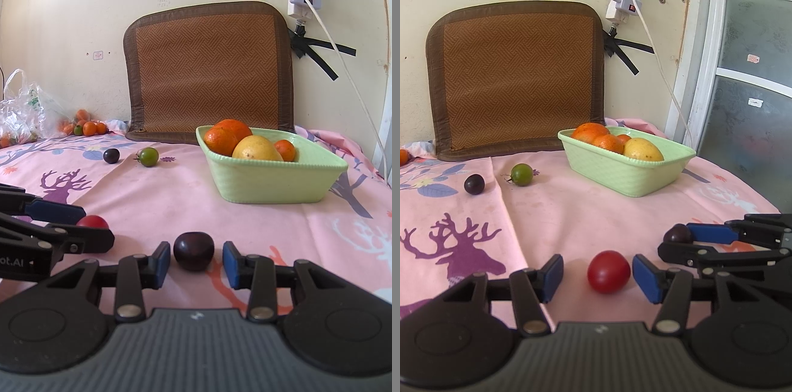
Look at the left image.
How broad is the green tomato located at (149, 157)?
3.1 cm
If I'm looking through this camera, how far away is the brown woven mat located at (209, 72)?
44.9 cm
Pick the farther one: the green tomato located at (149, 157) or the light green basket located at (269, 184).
The green tomato
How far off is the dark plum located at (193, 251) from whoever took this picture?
14.8 cm
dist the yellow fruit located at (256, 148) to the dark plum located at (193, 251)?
12.8 cm
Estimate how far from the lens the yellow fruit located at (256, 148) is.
22.1 cm
